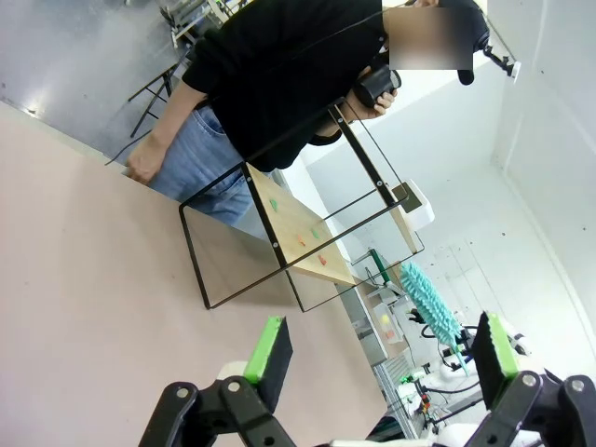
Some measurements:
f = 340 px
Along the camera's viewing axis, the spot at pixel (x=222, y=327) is 70.6cm out.
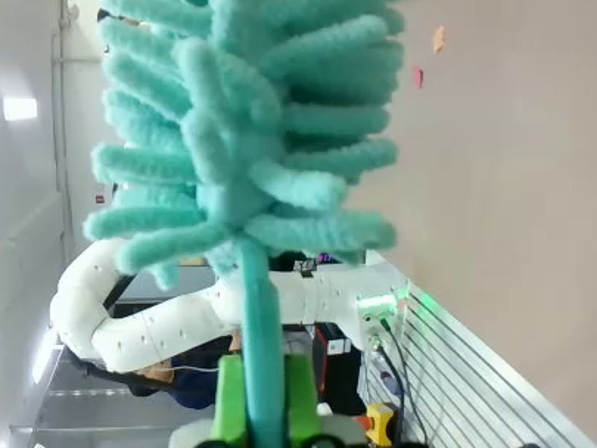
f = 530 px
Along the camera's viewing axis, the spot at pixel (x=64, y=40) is 557.7cm out.
